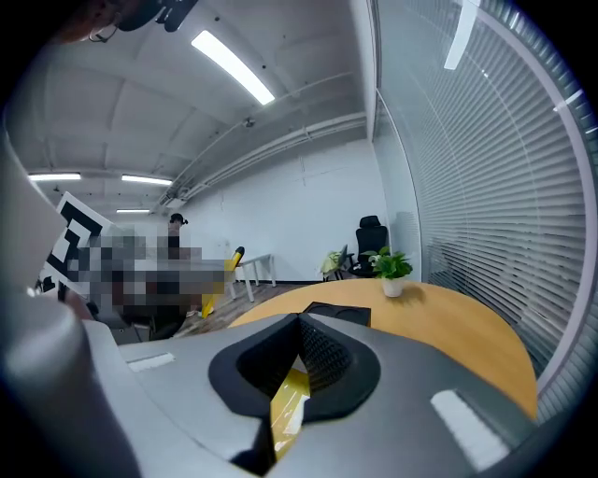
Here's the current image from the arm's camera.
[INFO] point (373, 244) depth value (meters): 2.10
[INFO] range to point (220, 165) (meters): 3.35
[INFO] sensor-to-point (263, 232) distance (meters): 3.20
